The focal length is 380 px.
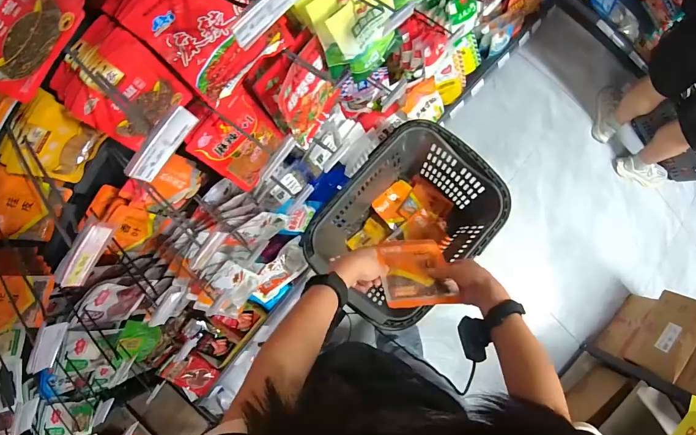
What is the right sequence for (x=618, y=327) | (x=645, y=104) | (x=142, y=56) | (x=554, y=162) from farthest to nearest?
1. (x=554, y=162)
2. (x=618, y=327)
3. (x=645, y=104)
4. (x=142, y=56)

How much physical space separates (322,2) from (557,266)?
125.5 cm

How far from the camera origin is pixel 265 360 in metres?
0.356

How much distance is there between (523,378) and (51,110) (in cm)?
75.2

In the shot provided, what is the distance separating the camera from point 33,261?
21.34 inches

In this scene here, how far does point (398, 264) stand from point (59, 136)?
1.987ft

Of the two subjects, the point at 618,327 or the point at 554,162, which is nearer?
the point at 618,327

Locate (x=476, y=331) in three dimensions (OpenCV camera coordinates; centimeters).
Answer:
(18.5, 16.0, 50.2)

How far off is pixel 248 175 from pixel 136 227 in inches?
10.57

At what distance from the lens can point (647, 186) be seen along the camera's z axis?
1241 millimetres

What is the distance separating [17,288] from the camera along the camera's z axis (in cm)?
45.6

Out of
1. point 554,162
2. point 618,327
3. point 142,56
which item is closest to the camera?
point 142,56

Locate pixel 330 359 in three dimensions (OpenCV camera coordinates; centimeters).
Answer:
(-2.6, 21.3, 53.9)

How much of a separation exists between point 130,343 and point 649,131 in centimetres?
205.7

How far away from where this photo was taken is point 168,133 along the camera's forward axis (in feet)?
1.093

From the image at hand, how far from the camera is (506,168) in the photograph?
4.490ft

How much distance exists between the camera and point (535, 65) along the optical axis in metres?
1.438

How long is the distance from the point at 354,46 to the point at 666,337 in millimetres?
1210

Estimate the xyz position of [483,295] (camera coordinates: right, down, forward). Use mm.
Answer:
(204, 114, 533)

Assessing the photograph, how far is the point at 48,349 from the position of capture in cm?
32.6

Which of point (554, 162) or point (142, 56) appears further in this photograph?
point (554, 162)

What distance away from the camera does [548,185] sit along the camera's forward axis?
134.4 cm
